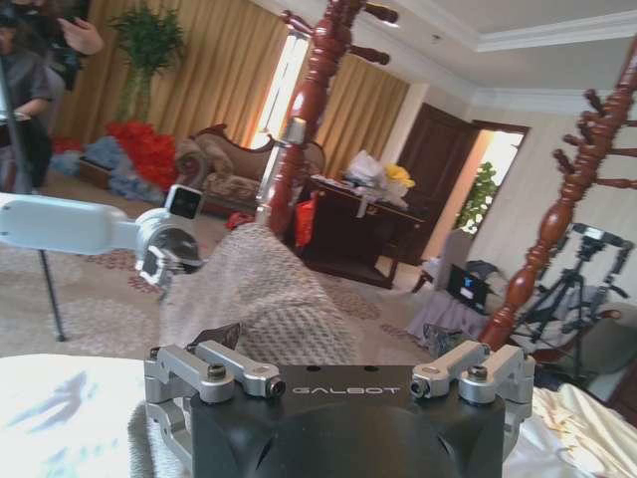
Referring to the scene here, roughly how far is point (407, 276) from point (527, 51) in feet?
8.651

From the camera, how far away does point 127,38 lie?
3934 mm

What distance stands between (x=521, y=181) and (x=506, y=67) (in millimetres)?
1208

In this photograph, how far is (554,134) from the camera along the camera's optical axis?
13.192 ft

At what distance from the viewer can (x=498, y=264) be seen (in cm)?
423.9

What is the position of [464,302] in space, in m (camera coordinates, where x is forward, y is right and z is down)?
(2.922, 1.127, 0.452)

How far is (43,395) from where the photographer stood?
61.4 cm

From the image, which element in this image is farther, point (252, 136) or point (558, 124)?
point (252, 136)

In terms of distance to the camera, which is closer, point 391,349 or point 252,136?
point 391,349

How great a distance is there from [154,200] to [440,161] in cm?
358.0

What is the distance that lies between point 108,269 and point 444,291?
7.715ft

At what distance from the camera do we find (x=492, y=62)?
3989 millimetres

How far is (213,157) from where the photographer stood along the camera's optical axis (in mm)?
3886

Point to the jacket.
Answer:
(270,300)

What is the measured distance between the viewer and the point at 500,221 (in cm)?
436.5

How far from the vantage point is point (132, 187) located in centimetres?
364.6

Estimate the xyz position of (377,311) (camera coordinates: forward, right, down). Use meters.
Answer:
(3.332, 0.542, 0.590)

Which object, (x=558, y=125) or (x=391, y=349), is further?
(x=558, y=125)
